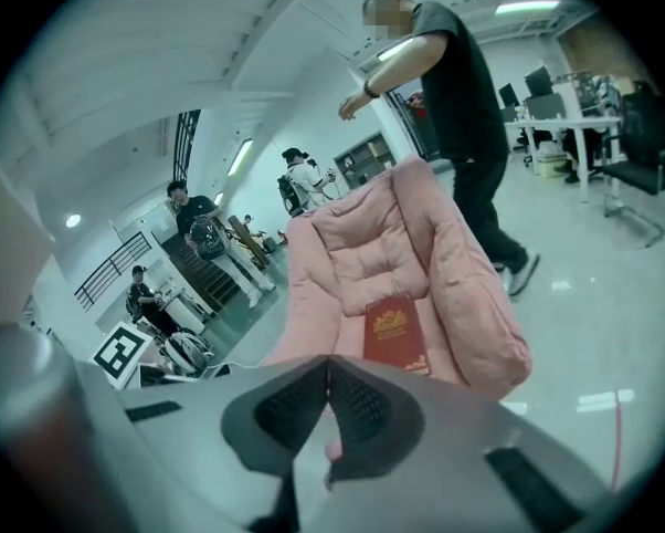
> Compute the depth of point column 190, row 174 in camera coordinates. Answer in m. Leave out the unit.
2.635
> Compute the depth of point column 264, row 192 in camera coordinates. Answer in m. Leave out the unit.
3.560
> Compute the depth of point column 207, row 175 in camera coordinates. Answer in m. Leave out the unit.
2.899
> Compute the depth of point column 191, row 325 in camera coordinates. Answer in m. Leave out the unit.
2.044
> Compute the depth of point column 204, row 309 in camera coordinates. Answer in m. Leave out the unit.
2.409
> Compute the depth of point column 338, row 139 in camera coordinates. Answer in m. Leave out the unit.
2.268
